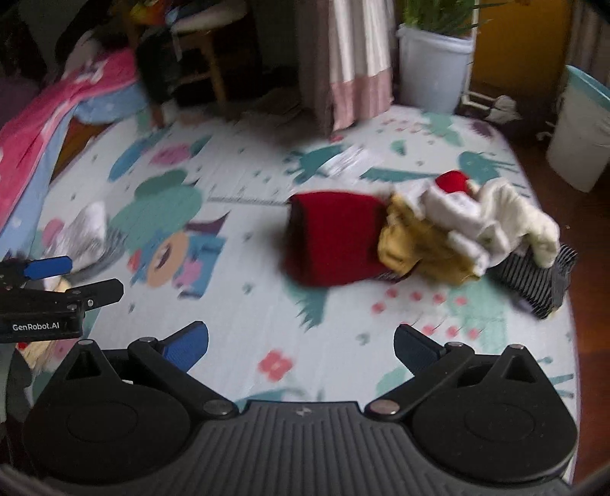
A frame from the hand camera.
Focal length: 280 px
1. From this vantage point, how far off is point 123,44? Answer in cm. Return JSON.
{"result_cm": 79.9}
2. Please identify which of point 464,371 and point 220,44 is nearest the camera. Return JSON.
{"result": "point 464,371"}
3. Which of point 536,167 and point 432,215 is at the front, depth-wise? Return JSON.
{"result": "point 432,215"}
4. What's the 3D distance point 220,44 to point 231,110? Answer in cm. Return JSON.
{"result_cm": 30.7}
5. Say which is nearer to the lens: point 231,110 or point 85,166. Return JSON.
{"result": "point 85,166"}
